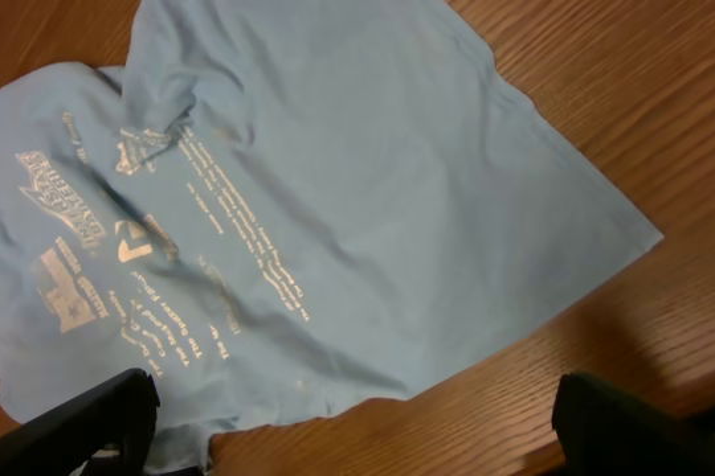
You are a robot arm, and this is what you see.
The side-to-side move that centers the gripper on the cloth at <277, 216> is sixty-eight millimetres to the left.
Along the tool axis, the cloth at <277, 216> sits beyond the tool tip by two hundred seventy millimetres.
